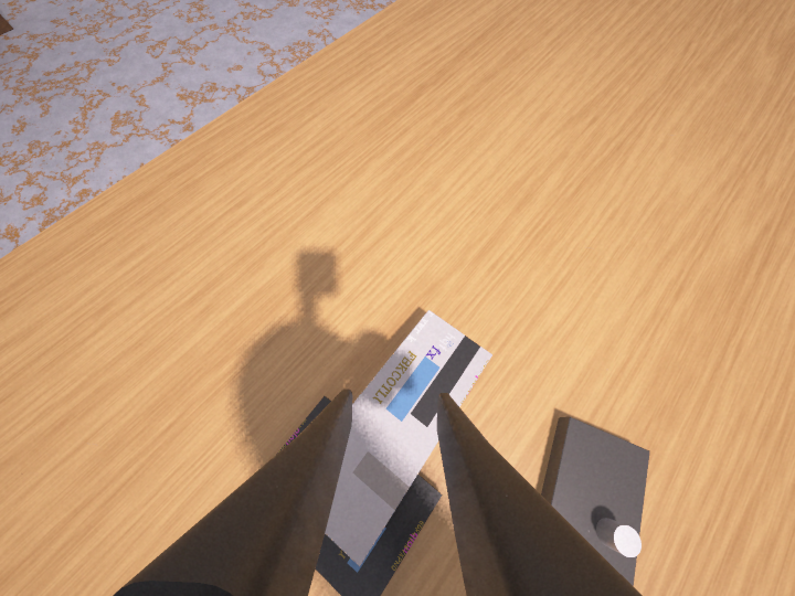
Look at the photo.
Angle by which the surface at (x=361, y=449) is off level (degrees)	8°
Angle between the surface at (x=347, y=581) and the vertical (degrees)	90°
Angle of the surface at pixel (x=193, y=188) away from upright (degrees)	90°
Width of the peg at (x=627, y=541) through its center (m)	0.017 m
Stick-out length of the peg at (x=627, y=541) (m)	0.019 m
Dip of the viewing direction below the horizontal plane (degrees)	68°
